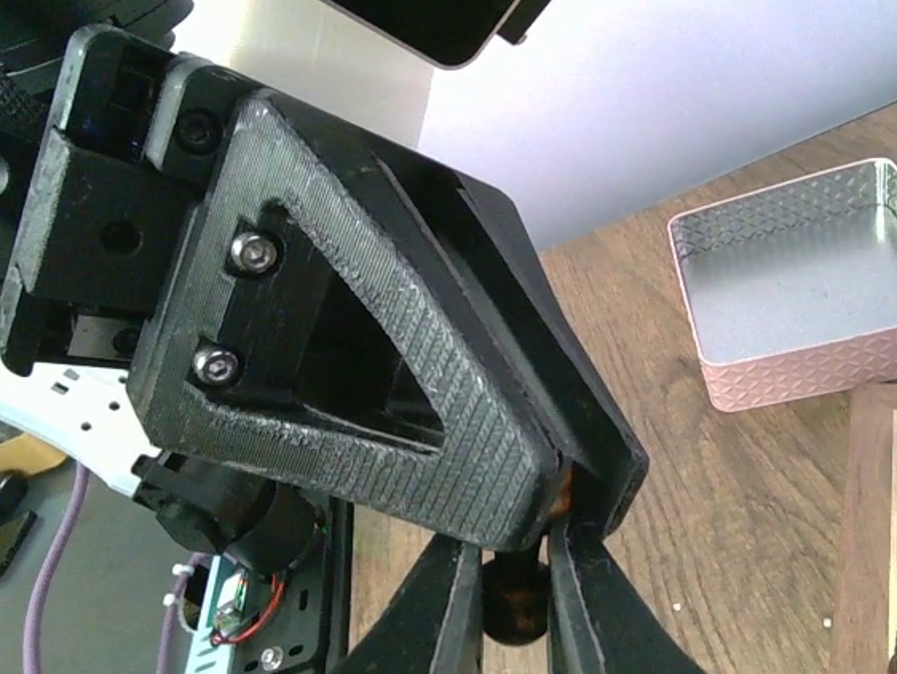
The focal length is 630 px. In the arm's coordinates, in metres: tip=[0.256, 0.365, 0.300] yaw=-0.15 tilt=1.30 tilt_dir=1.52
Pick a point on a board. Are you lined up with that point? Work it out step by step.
Board: pixel (878, 575)
Going straight down, the gripper lands at: (514, 553)
Offset right in the picture ≈ 0.100 m
Offset up in the picture ≈ 0.101 m (measured parallel to the ground, though from here the point appears below the landing spot)
Picture right, in the arm's axes = (cos(yaw), sin(yaw)) = (cos(-0.15), sin(-0.15)) = (0.989, -0.149)
Picture up, in the arm's axes = (-sin(yaw), cos(yaw)) = (0.149, 0.989)
Move = offset right * picture right + offset up * picture up = 0.100 * (0.989, -0.149) + 0.101 * (0.149, 0.989) = (0.114, 0.085) m
Target = tip + move = (0.256, 0.365) + (0.114, 0.085) = (0.370, 0.450) m
Length of the move = sqrt(0.114^2 + 0.085^2) = 0.142 m
Lined up (within 0.02 m)? 0.142 >= 0.02, so no
